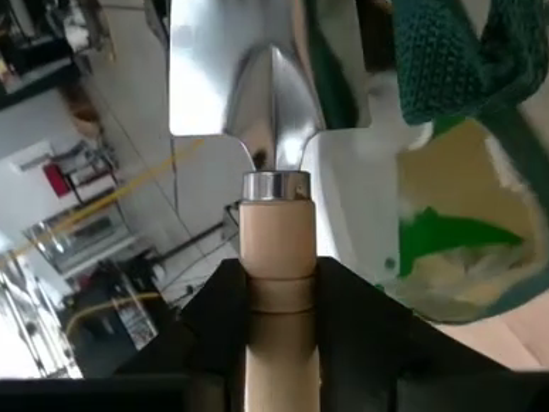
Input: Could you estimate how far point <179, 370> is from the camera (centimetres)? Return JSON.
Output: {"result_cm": 5.8}
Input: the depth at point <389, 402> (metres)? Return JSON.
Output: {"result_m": 0.063}
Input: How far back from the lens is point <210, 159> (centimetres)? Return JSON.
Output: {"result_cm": 332.5}
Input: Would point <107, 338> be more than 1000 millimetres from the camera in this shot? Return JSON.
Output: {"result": true}
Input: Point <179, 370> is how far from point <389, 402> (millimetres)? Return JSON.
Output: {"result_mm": 28}
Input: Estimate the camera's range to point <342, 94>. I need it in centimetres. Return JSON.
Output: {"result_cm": 10.5}
